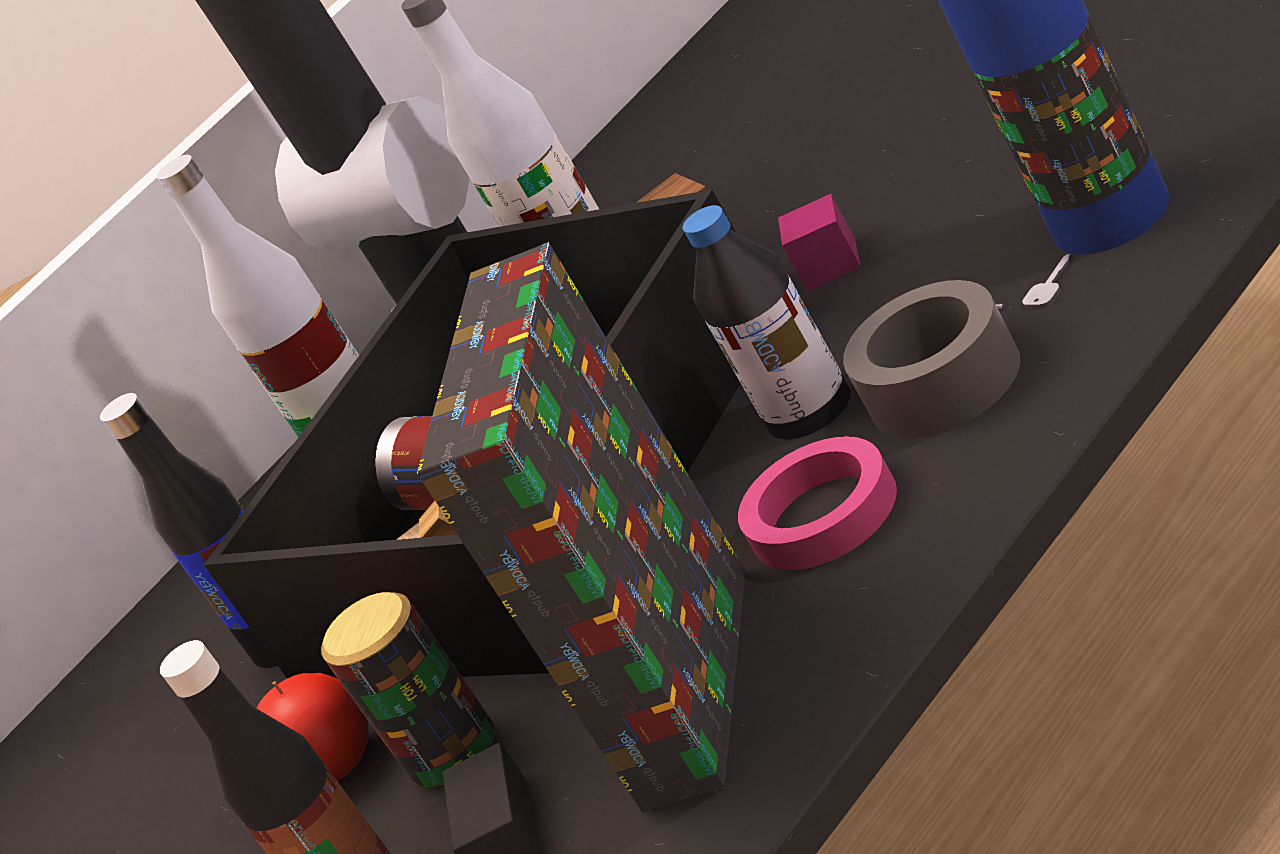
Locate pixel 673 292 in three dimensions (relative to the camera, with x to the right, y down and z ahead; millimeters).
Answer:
(24, -97, 1930)

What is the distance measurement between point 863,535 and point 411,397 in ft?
1.517

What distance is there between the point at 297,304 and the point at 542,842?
0.560m

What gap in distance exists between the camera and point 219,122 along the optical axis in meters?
2.198

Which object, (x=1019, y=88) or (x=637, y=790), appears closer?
(x=637, y=790)

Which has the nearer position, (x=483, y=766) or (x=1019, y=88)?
(x=483, y=766)

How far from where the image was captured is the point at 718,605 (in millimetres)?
1719

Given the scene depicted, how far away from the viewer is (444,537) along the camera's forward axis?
1767 mm

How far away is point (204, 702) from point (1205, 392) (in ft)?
5.027

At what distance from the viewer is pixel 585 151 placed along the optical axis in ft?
8.004

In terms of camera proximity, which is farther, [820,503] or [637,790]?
[820,503]

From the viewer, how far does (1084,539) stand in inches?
107.49

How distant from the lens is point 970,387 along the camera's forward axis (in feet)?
5.892

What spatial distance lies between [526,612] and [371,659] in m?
0.183

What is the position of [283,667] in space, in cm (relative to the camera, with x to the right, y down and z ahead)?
(-25.8, 17.4, 194.3)

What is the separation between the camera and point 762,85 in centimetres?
237.2

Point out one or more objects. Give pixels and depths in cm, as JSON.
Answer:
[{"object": "can", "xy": [406, 686], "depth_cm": 171.5}]

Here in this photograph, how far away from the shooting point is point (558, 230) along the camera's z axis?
2.065 metres
